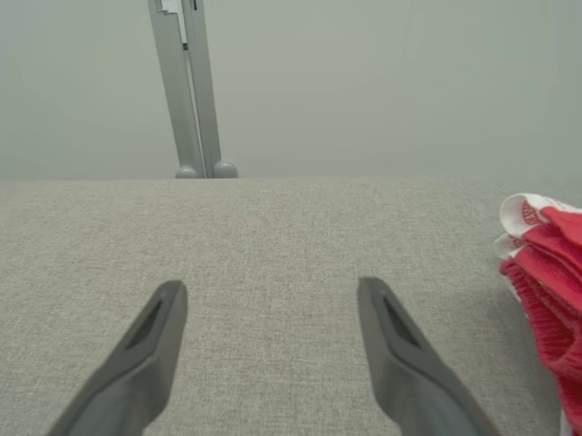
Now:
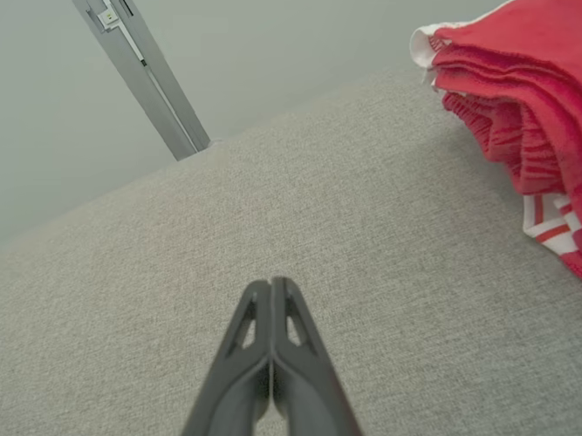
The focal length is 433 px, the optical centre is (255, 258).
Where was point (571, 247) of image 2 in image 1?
out of view
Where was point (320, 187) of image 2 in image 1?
[338, 294]
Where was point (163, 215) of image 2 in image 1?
[153, 245]
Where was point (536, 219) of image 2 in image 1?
out of view
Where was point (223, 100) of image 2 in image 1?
[249, 128]
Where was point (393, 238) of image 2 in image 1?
hidden
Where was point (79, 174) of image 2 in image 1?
[74, 138]
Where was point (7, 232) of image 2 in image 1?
out of view
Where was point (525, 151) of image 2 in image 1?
out of view
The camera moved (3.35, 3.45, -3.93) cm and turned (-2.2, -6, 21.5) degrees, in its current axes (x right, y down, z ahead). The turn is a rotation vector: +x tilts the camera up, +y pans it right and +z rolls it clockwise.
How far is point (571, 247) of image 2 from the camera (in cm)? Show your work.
Same point in image 1: out of view, so can't triangulate
Estimated depth ≈ 17.4 cm
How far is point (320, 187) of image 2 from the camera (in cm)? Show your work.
Same point in image 1: (338, 294)
Lens distortion: small
With the camera's turn undone = (338, 294) rotated by (2.2, 6, -21.5) degrees = (390, 236)
Disparity in x = 390 - 320 = 70 px
Pixels from centre = 390 - 255 = 135 px
Depth = (focal length * move right - pixels from centre * move ahead) / disparity = (433 * 3.35 - 135 * (-3.93)) / 70 = (1450.55 - (-530.55)) / 70 = 1981.1 / 70 = 28.3 cm
